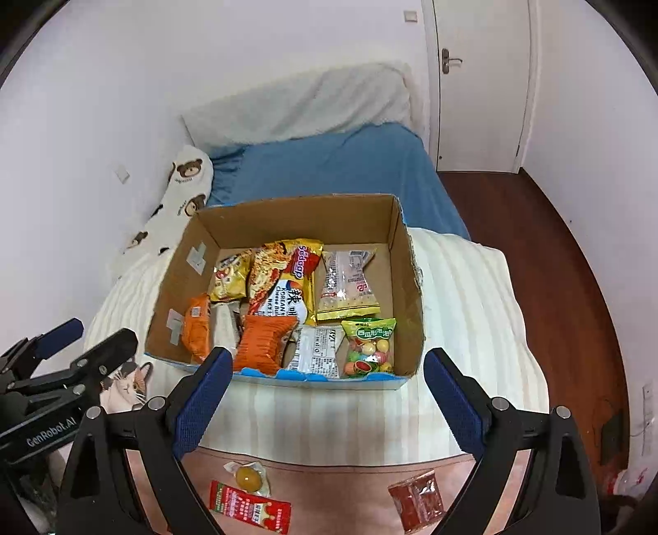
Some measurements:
Let me know the depth of the point at column 284, row 280. Tell me briefly. 36 cm or so.
How far away from the viewer does the candy bag at column 370, row 346 sit? Answer in a sentence. I'd estimate 31 cm.
Compared with the point at column 532, row 174, is the point at column 247, row 478 farther from the camera? Return a boolean. False
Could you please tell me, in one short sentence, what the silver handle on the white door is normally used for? It is used to open and close the door.
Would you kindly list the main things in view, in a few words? Bed, pillow, cardboard box, snack packets, door, robot grippers
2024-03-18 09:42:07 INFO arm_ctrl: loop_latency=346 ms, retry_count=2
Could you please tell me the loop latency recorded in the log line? 346 ms
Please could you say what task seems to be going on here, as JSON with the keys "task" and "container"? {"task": "packing or unpacking snack packets", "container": "cardboard box"}
